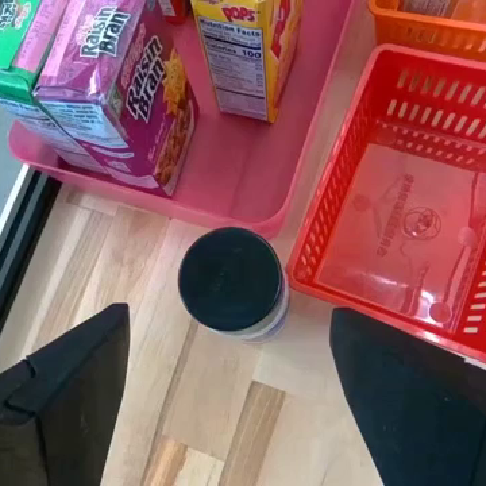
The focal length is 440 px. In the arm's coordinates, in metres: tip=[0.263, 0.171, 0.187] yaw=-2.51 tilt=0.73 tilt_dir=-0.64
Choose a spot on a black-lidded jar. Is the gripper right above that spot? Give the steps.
Black-lidded jar: pixel (234, 290)
Going straight down, the gripper lands at: (283, 372)
Gap right in the image ≈ -0.010 m
Gap up in the image ≈ 0.025 m
Image right, in the arm's axes = (cos(yaw), sin(yaw)) = (cos(-2.51), sin(-2.51)) = (-0.807, -0.590)
Image up, in the arm's axes = (-sin(yaw), cos(yaw)) = (0.590, -0.807)
Move = gap right · image right + gap up · image up = -0.010 · (-0.807, -0.590) + 0.025 · (0.590, -0.807) = (0.023, -0.014) m
Goal = tip + move = (0.263, 0.171) + (0.023, -0.014) = (0.286, 0.157) m
Distance to move = √(0.023² + (-0.014)²) = 0.027 m
Lined up (within 0.02 m)? 0.027 ≥ 0.02, so no
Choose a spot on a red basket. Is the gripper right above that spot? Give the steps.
Red basket: pixel (425, 245)
Going straight down, the gripper lands at: (283, 372)
Gap right in the image ≈ 0.093 m
Gap up in the image ≈ 0.073 m
Image right, in the arm's axes = (cos(yaw), sin(yaw)) = (cos(-2.51), sin(-2.51)) = (-0.807, -0.590)
Image up, in the arm's axes = (-sin(yaw), cos(yaw)) = (0.590, -0.807)
Move = gap right · image right + gap up · image up = 0.093 · (-0.807, -0.590) + 0.073 · (0.590, -0.807) = (-0.032, -0.114) m
Goal = tip + move = (0.263, 0.171) + (-0.032, -0.114) = (0.231, 0.057) m
Distance to move = √((-0.032)² + (-0.114)²) = 0.118 m
Lined up (within 0.02 m)? 0.118 ≥ 0.02, so no
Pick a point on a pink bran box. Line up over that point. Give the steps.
Pink bran box: pixel (114, 92)
Going straight down, the gripper lands at: (283, 372)
Gap right in the image ≈ -0.062 m
Gap up in the image ≈ 0.122 m
Image right, in the arm's axes = (cos(yaw), sin(yaw)) = (cos(-2.51), sin(-2.51)) = (-0.807, -0.590)
Image up, in the arm's axes = (-sin(yaw), cos(yaw)) = (0.590, -0.807)
Move = gap right · image right + gap up · image up = -0.062 · (-0.807, -0.590) + 0.122 · (0.590, -0.807) = (0.122, -0.062) m
Goal = tip + move = (0.263, 0.171) + (0.122, -0.062) = (0.385, 0.109) m
Distance to move = √(0.122² + (-0.062)²) = 0.137 m
Lined up to begin with (within 0.02 m)? 0.137 ≥ 0.02, so no
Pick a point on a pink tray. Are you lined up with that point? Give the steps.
Pink tray: pixel (246, 155)
Going straight down, the gripper lands at: (283, 372)
Gap right in the image ≈ -0.014 m
Gap up in the image ≈ 0.149 m
Image right, in the arm's axes = (cos(yaw), sin(yaw)) = (cos(-2.51), sin(-2.51)) = (-0.807, -0.590)
Image up, in the arm's axes = (-sin(yaw), cos(yaw)) = (0.590, -0.807)
Move = gap right · image right + gap up · image up = -0.014 · (-0.807, -0.590) + 0.149 · (0.590, -0.807) = (0.099, -0.112) m
Goal = tip + move = (0.263, 0.171) + (0.099, -0.112) = (0.362, 0.059) m
Distance to move = √(0.099² + (-0.112)²) = 0.149 m
Lined up (within 0.02 m)? 0.149 ≥ 0.02, so no
